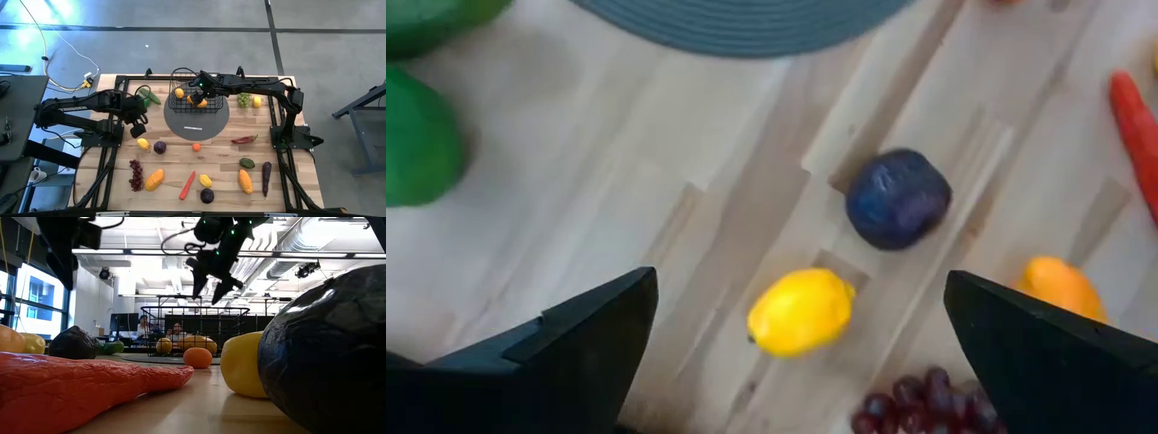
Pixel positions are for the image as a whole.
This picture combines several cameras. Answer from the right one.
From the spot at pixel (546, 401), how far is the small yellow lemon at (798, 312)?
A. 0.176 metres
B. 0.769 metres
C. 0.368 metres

A.

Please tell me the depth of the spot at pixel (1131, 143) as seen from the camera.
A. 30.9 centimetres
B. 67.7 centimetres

A.

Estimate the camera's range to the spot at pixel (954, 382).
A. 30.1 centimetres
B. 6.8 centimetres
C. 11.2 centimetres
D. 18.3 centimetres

A.

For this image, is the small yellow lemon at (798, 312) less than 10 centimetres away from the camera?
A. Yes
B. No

B.

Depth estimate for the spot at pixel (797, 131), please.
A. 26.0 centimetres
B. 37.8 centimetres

A.

